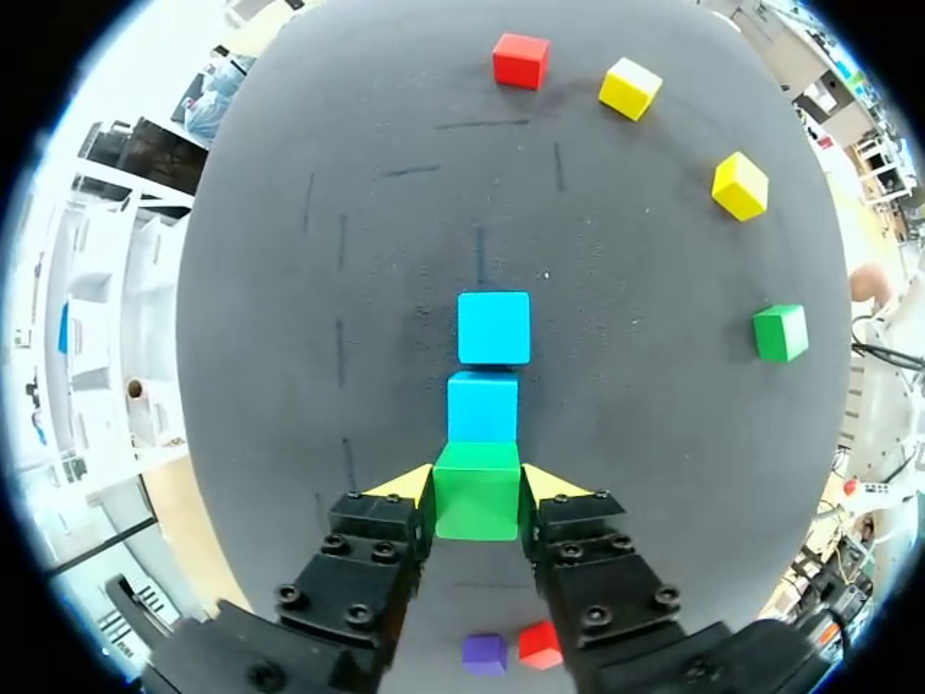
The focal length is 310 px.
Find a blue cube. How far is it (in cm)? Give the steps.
Pixel: (493, 317)
Edges: (458, 328), (529, 328)
Size in pixels = 529 - 458 = 71 px
Physical size ≈ 3.0 cm
Depth = focal length * physical size / size in pixels = 310 * 3.0 / 71 = 13.1 cm
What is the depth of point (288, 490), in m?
0.179
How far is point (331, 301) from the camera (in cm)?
16.7
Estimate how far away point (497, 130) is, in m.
0.150
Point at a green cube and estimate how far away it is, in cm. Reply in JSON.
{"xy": [477, 476], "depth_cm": 9.8}
